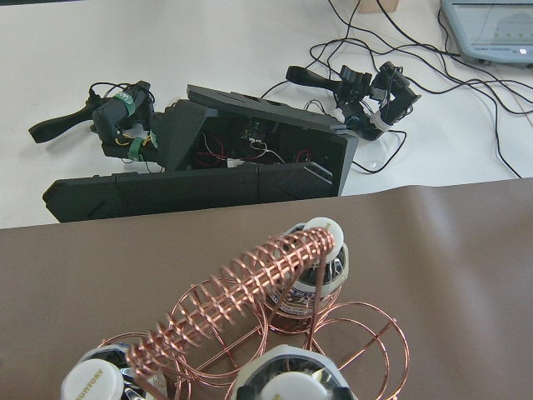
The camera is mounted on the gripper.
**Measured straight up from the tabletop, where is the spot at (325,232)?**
about 21.8 cm

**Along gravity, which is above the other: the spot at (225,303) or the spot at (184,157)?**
the spot at (225,303)

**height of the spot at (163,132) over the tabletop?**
about 3.8 cm

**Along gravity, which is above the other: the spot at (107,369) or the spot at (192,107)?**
the spot at (107,369)

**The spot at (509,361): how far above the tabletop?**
about 0.0 cm

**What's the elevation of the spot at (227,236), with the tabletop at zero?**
about 0.0 cm

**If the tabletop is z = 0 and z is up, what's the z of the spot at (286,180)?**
about 2.1 cm

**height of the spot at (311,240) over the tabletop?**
about 22.8 cm

